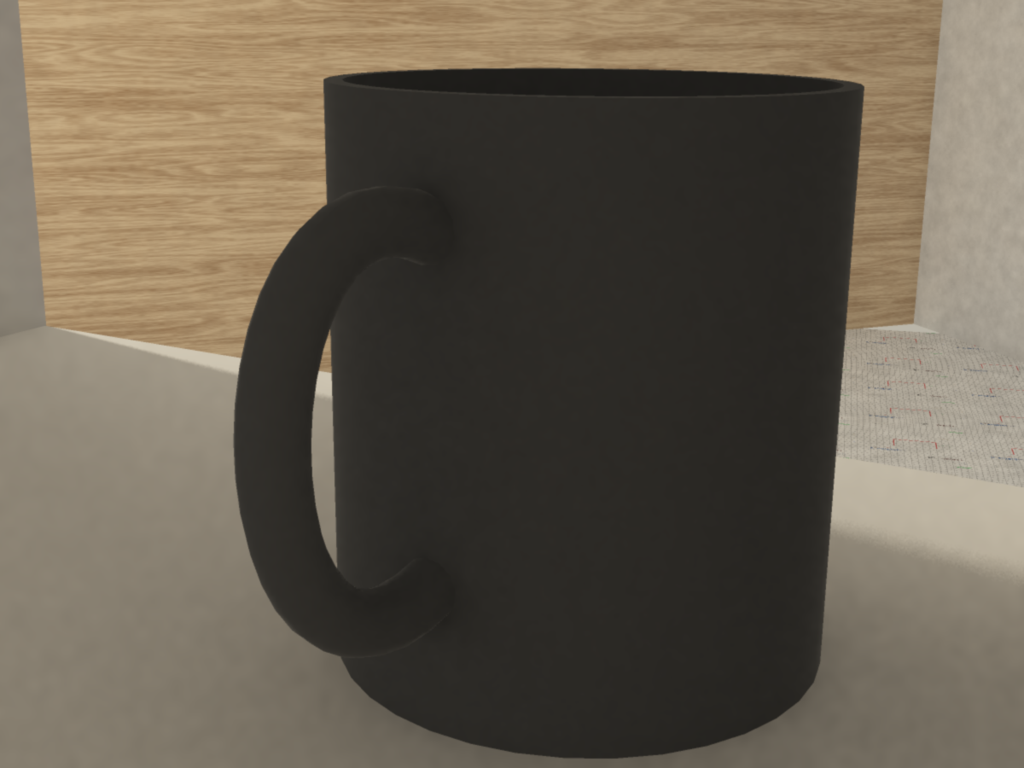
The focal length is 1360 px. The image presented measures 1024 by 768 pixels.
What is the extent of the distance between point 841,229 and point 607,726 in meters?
0.084

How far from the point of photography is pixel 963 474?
3.284 meters

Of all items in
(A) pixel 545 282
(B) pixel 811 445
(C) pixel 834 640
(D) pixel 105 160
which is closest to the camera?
(A) pixel 545 282

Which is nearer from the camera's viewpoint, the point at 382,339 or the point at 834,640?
the point at 382,339

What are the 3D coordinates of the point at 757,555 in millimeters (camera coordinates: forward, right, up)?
(207, 37, -26)

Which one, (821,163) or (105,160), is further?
(105,160)

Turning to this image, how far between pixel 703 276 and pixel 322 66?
3.835 m

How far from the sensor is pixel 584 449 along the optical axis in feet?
0.637

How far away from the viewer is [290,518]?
0.569ft

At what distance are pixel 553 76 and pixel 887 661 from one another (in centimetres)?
12.5

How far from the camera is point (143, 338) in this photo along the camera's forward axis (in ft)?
12.774

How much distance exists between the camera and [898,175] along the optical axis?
4663 mm

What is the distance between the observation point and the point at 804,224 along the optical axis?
0.197 meters

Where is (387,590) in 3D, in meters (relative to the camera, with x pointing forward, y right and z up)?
(0.198, -0.018, -0.030)

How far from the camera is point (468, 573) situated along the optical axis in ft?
0.668

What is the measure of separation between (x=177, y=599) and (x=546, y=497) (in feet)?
0.322

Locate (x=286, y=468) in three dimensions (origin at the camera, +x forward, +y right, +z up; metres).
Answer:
(0.171, -0.028, -0.011)

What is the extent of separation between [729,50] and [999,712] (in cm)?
428.6

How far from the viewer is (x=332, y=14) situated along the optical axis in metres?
3.848

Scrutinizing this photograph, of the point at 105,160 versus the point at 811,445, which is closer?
the point at 811,445

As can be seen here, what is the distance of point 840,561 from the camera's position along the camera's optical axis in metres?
0.282

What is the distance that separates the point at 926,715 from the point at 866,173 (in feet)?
15.105

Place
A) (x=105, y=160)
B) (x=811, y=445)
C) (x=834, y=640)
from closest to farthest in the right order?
(x=811, y=445) → (x=834, y=640) → (x=105, y=160)
